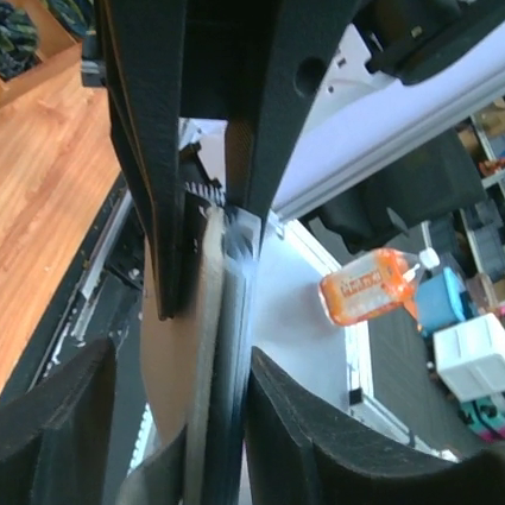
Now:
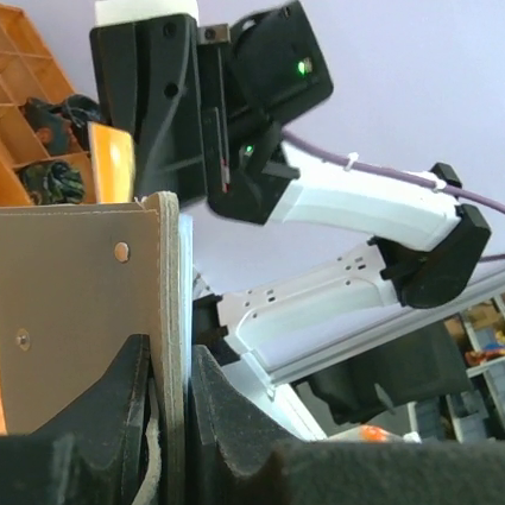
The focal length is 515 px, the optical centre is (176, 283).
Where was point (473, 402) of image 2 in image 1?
[488, 212]
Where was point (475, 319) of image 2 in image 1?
[490, 126]
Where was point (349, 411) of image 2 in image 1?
[363, 240]
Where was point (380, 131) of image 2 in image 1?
out of view
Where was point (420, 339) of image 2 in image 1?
[431, 156]
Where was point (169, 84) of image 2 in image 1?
out of view
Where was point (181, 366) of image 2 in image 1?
moved
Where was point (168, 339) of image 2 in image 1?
moved
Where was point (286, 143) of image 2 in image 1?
out of view
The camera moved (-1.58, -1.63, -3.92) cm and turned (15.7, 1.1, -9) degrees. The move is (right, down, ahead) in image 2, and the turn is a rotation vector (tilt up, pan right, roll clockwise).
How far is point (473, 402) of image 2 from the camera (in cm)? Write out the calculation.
In image 1: (488, 212)
Lens distortion: small
Without the rotation = (488, 212) rotated by (-15.7, -1.1, 9) degrees = (475, 403)
Disparity in x = 475 − 473 = 2 px, too small to triangulate
Depth by eye ≈ 454.7 cm
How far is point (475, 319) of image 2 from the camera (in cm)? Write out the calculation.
In image 1: (490, 126)
Lens distortion: small
Without the rotation = (490, 126) rotated by (-15.7, -1.1, 9) degrees = (476, 319)
Disparity in x = 476 − 475 = 1 px, too small to triangulate
Depth by eye ≈ 539.7 cm
